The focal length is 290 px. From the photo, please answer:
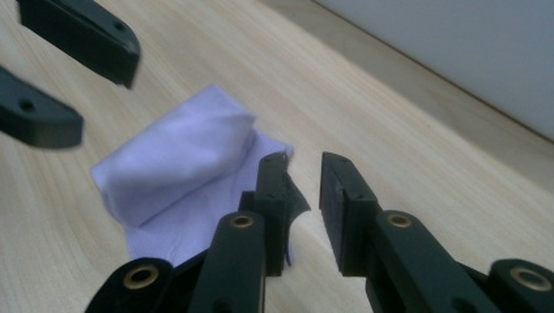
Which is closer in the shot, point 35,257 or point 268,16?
point 35,257

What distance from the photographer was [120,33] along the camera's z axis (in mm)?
95

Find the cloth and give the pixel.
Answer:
(177, 157)

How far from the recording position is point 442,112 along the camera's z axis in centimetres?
17.2

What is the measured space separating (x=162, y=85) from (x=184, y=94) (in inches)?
0.76

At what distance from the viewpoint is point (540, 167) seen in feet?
0.498

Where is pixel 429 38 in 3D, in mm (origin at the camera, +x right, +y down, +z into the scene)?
(91, -71, 168)

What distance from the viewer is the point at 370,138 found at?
6.54 inches

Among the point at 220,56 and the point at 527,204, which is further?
the point at 220,56

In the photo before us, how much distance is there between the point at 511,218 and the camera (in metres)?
0.140

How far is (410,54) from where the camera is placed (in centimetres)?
18.7

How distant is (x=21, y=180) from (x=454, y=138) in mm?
253

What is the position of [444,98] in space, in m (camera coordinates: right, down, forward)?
(0.106, -0.036, 0.177)

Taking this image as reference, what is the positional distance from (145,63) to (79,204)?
0.109m

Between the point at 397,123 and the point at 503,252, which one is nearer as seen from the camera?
the point at 503,252

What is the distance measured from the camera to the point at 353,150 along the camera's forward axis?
0.535 feet

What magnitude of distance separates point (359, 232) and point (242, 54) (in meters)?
0.174

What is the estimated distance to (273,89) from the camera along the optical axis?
0.619 feet
